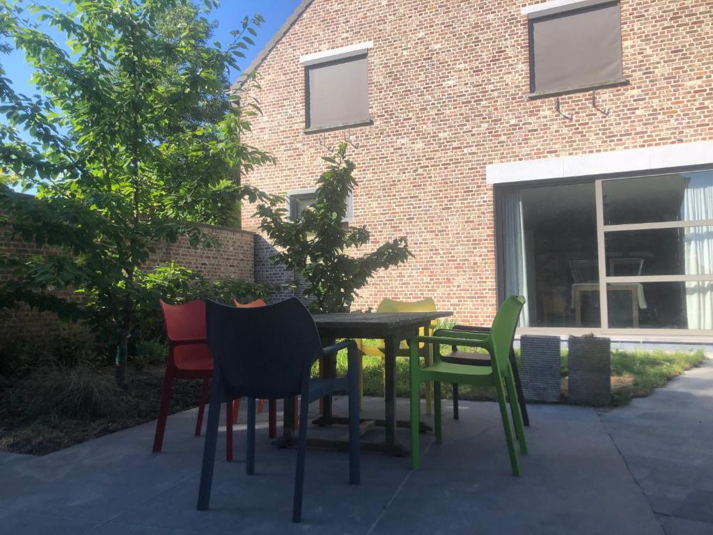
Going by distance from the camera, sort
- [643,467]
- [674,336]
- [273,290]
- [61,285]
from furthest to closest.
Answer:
[674,336]
[273,290]
[61,285]
[643,467]

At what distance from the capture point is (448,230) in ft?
31.8

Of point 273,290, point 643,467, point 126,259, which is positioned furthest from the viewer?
point 273,290

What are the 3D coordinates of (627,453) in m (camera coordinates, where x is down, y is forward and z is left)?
(1.15, 3.57, -1.66)

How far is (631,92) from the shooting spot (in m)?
8.58

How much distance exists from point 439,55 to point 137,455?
832 cm

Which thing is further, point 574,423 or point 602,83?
point 602,83

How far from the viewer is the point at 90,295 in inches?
230

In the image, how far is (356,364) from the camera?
127 inches

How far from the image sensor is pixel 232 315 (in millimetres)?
2857

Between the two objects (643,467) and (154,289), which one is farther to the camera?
(154,289)

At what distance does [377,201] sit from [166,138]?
5037mm

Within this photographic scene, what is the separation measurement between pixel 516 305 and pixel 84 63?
13.6 feet

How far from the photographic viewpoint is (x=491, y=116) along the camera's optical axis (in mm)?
9406

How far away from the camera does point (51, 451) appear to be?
3822 millimetres

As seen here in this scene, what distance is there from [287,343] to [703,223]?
775cm

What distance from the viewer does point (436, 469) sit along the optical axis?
11.0 feet

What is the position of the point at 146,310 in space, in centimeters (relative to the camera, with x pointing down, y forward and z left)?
(40, 543, 196)

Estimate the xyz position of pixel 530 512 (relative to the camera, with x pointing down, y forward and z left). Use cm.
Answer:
(112, 267, -80)

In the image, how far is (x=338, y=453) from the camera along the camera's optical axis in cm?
374

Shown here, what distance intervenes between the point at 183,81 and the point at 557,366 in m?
4.19

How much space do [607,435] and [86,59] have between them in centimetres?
513
